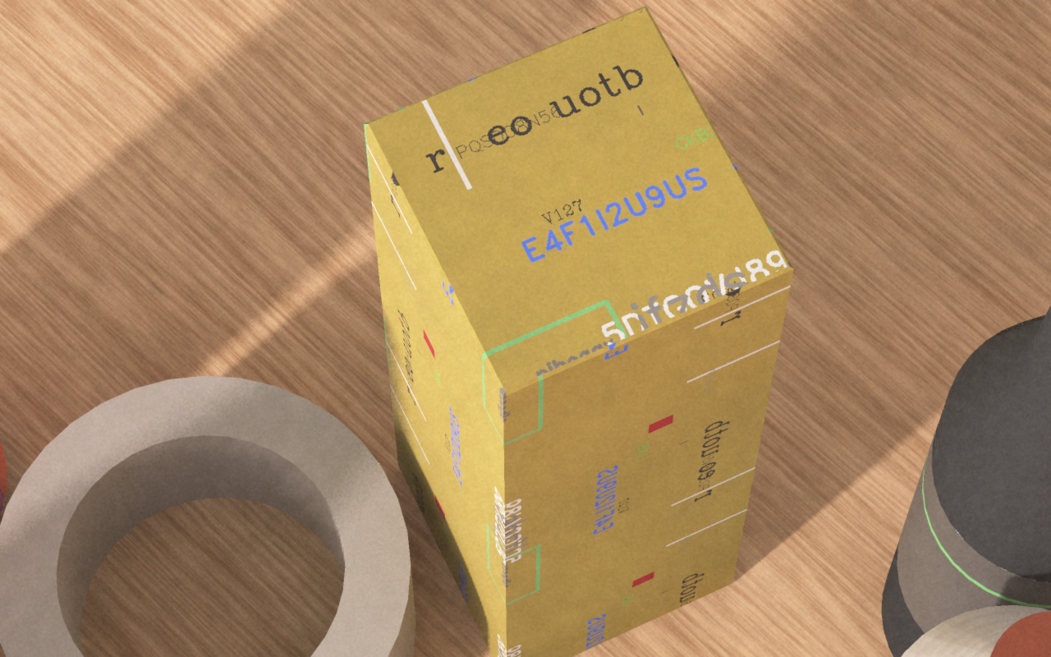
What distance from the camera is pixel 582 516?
0.75 meters

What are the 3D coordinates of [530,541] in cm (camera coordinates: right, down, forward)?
(0.1, 5.2, 75.1)

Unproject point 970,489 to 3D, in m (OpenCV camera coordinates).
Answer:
(0.104, 0.038, 0.727)

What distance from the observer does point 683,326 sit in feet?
2.20

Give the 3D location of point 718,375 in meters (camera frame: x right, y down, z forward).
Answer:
(0.044, 0.011, 0.708)

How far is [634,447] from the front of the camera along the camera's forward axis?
72.5 cm

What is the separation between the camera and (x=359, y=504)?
823 mm

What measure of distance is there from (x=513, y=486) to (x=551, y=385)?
5.2cm

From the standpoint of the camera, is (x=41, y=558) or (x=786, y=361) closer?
(x=41, y=558)

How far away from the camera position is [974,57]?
3.054 feet

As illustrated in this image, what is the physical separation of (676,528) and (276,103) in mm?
208

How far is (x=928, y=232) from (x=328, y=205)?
176mm

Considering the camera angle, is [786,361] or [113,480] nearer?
[113,480]

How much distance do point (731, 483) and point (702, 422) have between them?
5.5cm

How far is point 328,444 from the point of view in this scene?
2.721 feet

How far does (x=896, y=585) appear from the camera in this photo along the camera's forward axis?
829mm

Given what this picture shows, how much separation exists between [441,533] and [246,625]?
0.06m

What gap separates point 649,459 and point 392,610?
0.11 m

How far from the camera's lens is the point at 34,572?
0.81 m

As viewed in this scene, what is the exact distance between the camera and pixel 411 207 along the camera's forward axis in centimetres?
67.5
